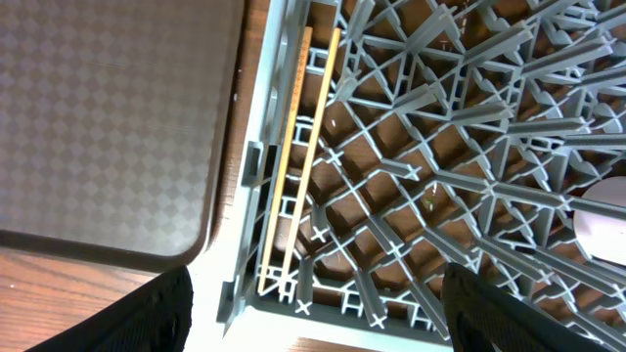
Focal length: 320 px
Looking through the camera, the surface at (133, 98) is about 29.8 cm away.
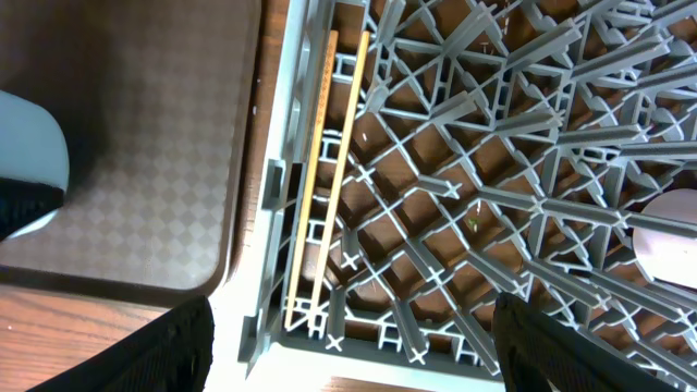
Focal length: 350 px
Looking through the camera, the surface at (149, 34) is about 29.1 cm away.
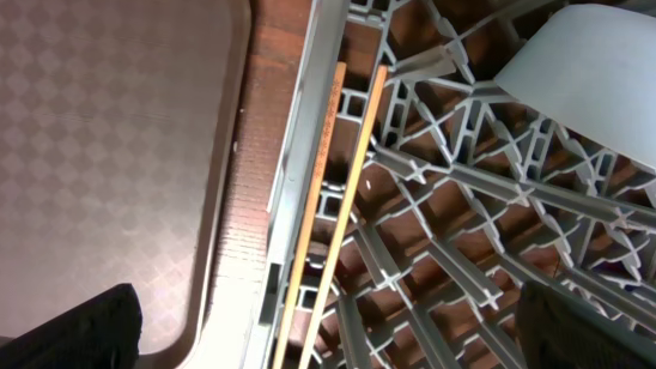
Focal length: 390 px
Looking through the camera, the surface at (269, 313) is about 18.7 cm away.
